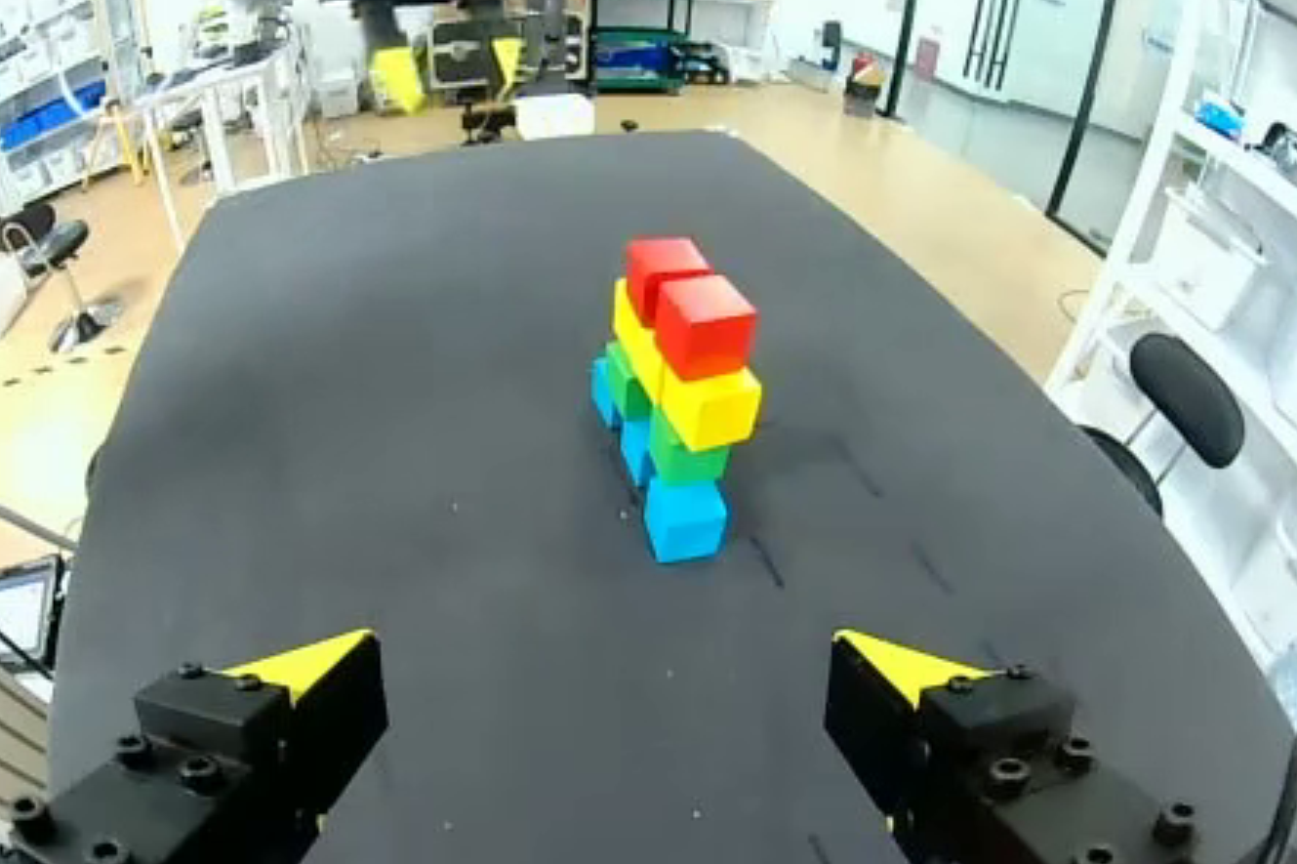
Edge to edge, the red cube near (704,314) spans 4 cm.
The camera's distance to the red cube near (704,314) comes out to 23 cm.
From the viewpoint of this photo, the yellow cube near (709,414) is 25 cm away.
A straight line from the red cube near (704,314) to the yellow cube near (709,414) would be 4 cm long.
